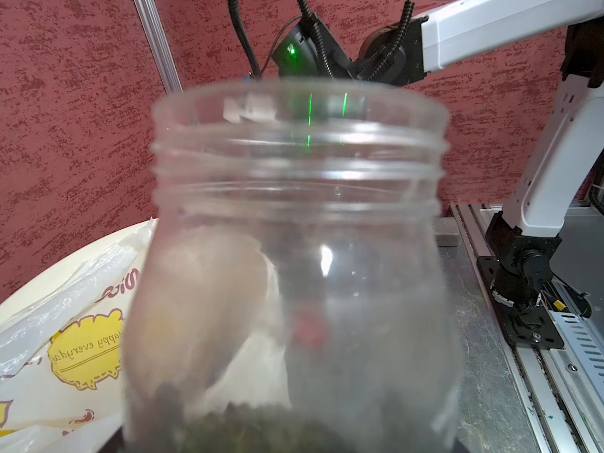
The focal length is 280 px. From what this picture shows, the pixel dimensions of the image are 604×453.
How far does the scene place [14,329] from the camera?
212 millimetres

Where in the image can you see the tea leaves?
[270,445]

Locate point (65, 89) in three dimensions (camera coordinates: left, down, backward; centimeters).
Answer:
(44.2, -24.0, -49.5)

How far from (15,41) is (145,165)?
30.6 centimetres

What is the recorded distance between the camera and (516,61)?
2.097ft

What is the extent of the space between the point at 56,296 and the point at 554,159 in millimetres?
575

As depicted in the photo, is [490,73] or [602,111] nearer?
[602,111]

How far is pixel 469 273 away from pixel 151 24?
91.5 centimetres

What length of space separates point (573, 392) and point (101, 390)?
58.9cm

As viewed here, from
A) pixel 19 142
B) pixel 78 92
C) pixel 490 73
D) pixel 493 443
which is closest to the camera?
pixel 493 443

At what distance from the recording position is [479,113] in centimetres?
69.6

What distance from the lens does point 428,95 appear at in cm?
69.6

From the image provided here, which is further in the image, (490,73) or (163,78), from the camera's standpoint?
(163,78)

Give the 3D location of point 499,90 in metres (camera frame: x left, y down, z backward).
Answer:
(-0.431, -0.279, -0.669)

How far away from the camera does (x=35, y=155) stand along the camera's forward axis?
17.42 inches

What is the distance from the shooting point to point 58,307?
24.1cm

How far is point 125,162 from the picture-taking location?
0.626m

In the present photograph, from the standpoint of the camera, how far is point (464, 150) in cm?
74.2
